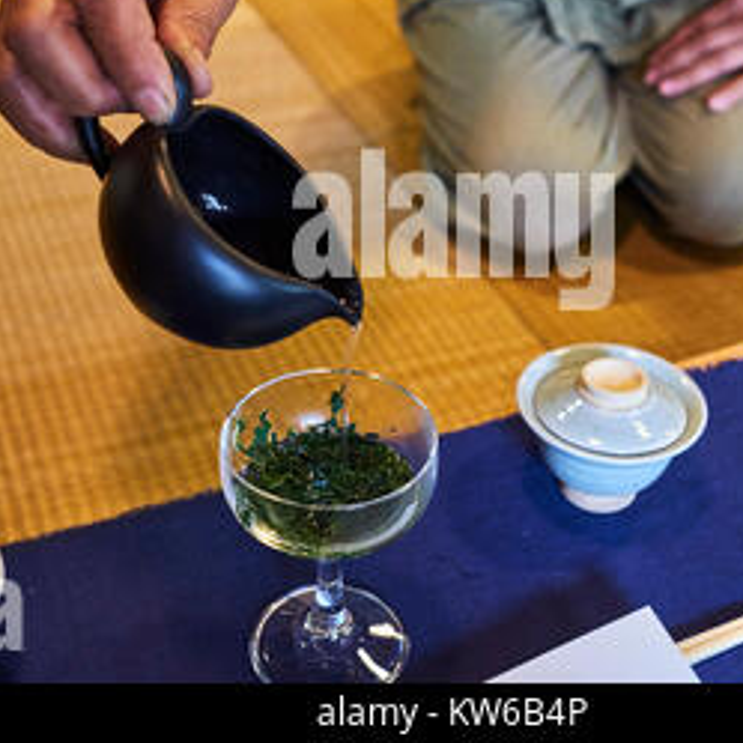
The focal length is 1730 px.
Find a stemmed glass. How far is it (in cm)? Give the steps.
Position in the image: (329, 529)
Endpoints: (326, 681), (332, 371)
Span in the image = sqrt((332 - 326)^2 + (681 - 371)^2) = 310 px
Actual span ≈ 12.9 cm
Depth = focal length * actual span / span in the image = 1730 * 12.9 / 310 = 72.0 cm
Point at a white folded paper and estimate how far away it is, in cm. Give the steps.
Position in the image: (610, 657)
Endpoints: (490, 681), (681, 651)
Span in the image = sqrt((681 - 490)^2 + (681 - 651)^2) = 193 px
Actual span ≈ 7.7 cm
Depth = focal length * actual span / span in the image = 1730 * 7.7 / 193 = 69.0 cm
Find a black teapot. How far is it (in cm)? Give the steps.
Position in the image: (213, 228)
Endpoints: (91, 117), (302, 326)
Span in the image = sqrt((302 - 91)^2 + (326 - 117)^2) = 297 px
Actual span ≈ 11.9 cm
Depth = focal length * actual span / span in the image = 1730 * 11.9 / 297 = 69.3 cm
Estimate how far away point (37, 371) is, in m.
1.02
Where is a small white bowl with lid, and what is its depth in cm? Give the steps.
Position in the image: (610, 419)
Endpoints: (520, 404), (699, 434)
Span in the image = sqrt((699 - 520)^2 + (434 - 404)^2) = 181 px
Actual span ≈ 8.1 cm
Depth = focal length * actual span / span in the image = 1730 * 8.1 / 181 = 77.4 cm
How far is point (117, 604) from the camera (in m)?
0.72
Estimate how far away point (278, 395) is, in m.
0.74
